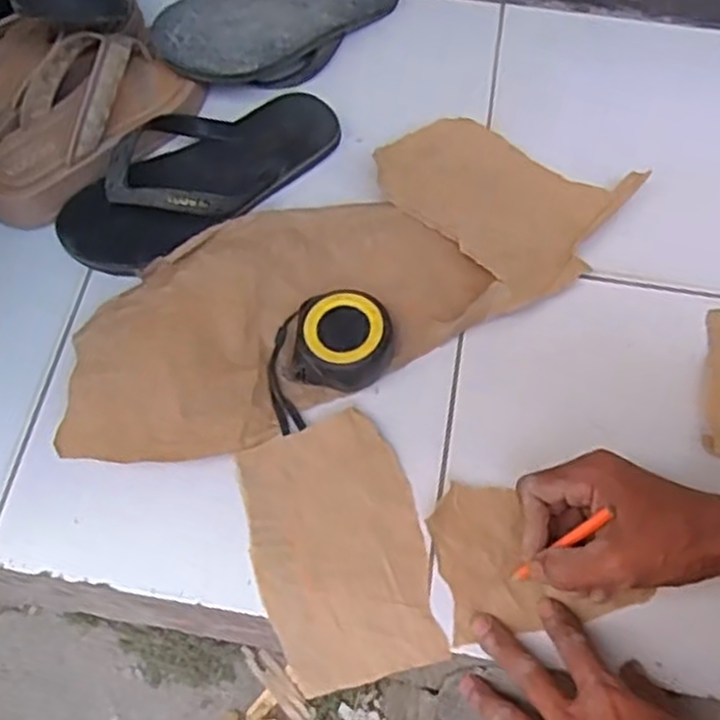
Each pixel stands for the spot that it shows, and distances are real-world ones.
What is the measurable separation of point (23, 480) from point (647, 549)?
421mm

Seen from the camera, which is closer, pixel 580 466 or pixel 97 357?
pixel 580 466

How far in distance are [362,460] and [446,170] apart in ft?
0.847

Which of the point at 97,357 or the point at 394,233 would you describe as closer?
the point at 97,357

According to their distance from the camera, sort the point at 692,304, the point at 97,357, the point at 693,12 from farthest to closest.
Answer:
the point at 693,12, the point at 692,304, the point at 97,357

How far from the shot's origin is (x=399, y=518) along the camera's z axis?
539 millimetres

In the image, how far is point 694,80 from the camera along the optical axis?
75.4cm

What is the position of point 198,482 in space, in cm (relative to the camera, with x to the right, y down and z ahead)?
(-11.7, 8.9, 55.6)

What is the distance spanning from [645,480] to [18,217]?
0.508m

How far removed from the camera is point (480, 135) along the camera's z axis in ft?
2.138

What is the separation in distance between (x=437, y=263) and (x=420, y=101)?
22.7cm

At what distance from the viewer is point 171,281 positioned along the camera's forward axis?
57.7 centimetres

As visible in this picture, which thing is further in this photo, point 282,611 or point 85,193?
point 85,193

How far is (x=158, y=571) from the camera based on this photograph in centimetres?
52.4

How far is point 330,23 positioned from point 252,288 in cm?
27.3

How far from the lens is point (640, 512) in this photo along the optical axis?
1.515 ft

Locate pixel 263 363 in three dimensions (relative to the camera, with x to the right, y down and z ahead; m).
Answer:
(-0.072, 0.003, 0.574)

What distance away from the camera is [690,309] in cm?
61.2

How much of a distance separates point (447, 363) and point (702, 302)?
0.212m

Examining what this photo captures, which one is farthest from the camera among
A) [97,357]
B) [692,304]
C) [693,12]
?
[693,12]

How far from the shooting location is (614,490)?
47.0 cm

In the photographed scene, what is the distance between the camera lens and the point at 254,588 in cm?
51.5

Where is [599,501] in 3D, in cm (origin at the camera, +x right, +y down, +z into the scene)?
(14.7, 8.7, 47.1)
